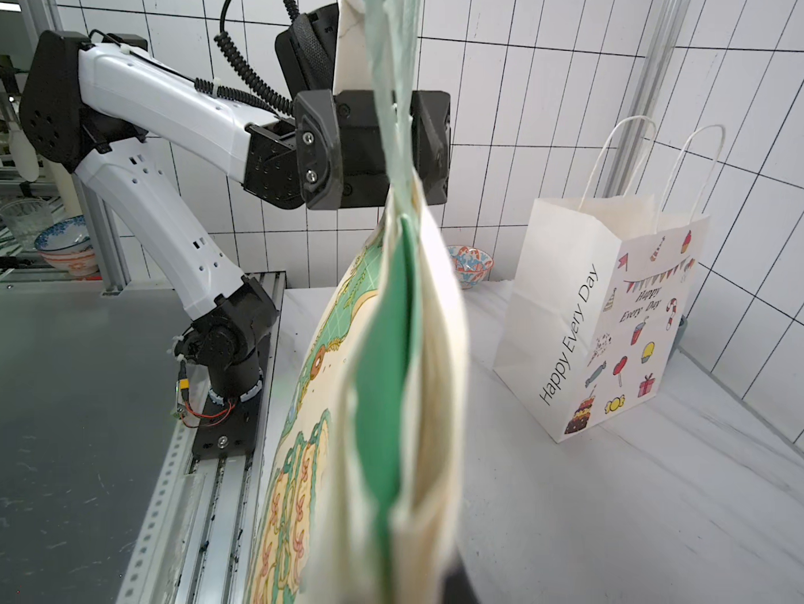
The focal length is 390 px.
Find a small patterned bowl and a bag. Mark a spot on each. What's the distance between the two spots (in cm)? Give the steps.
Small patterned bowl: pixel (472, 262), depth ≈ 81.0 cm
Bag: pixel (610, 254), depth ≈ 40.4 cm
Difference across the image ≈ 7.5 cm
Depth difference = 81.0 - 40.4 = 40.6 cm
Straight-line distance = √(difference across the image² + depth difference²) = √(7.5² + 40.6²) = 41.3 cm
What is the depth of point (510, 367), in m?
0.57
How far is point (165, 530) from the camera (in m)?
0.38
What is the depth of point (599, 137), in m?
0.80
